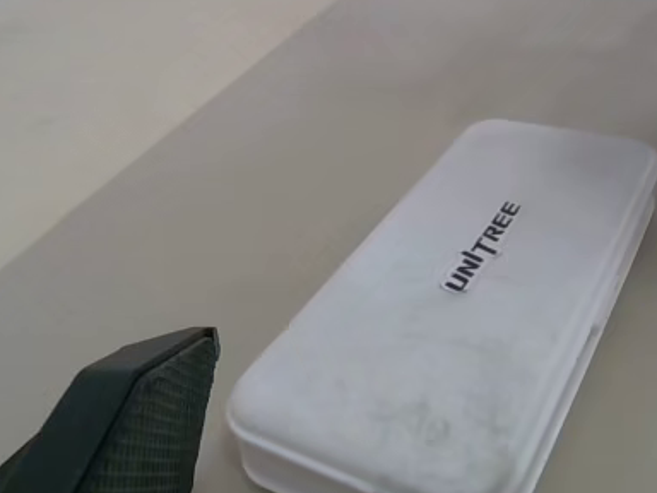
Question: How much distance separates the camera from the case @ column 461, row 327 in mm? Tell me briefly.
Answer: The distance from the camera to the case @ column 461, row 327 is 199 mm.

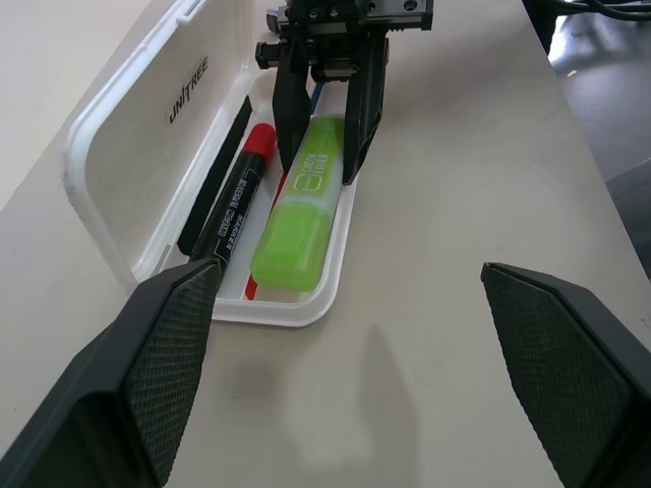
Question: How much distance separates the camera from the red marker @ column 240, row 203 in mm? Tell me briefly.
Answer: The distance from the camera to the red marker @ column 240, row 203 is 213 mm.

